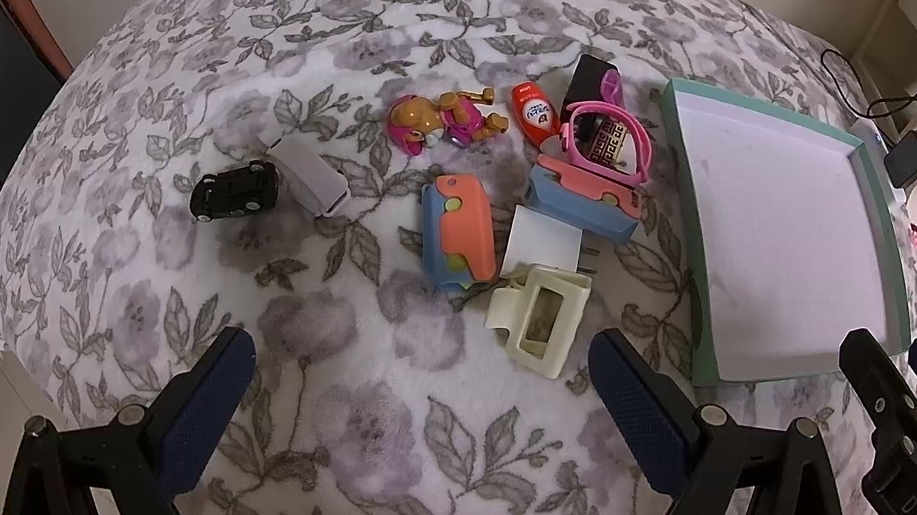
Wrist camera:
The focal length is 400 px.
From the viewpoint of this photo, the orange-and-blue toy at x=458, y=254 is two hundred twenty-two millimetres away.
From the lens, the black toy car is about two hundred fifty millimetres away.
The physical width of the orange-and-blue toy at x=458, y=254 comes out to forty-one millimetres.
